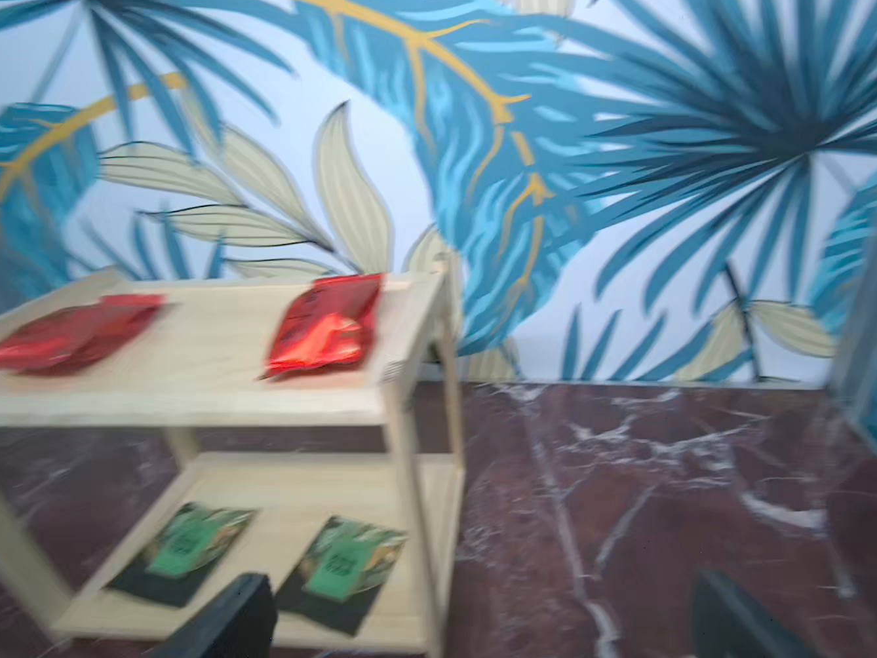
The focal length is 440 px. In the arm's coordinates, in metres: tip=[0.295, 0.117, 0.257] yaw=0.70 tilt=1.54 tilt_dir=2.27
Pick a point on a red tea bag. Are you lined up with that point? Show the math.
Red tea bag: at (67, 339)
Going straight down, the gripper lands: below the picture
Gap right in the picture ≈ -0.264 m
Gap up in the picture ≈ 0.185 m
Picture right, in the arm's axes = (cos(yaw), sin(yaw)) = (cos(0.70), sin(0.70)) = (0.765, 0.644)
Picture up, in the arm's axes = (-sin(yaw), cos(yaw)) = (-0.644, 0.765)
Move = gap right × picture right + gap up × picture up = -0.264 × (0.765, 0.644) + 0.185 × (-0.644, 0.765) = (-0.321, -0.028) m
New position = tip + move = (0.295, 0.117) + (-0.321, -0.028) = (-0.026, 0.089) m
Length of the move = √((-0.321)² + (-0.028)²) = 0.322 m
Lined up (within 0.02 m)? 0.322 ≥ 0.02, so no
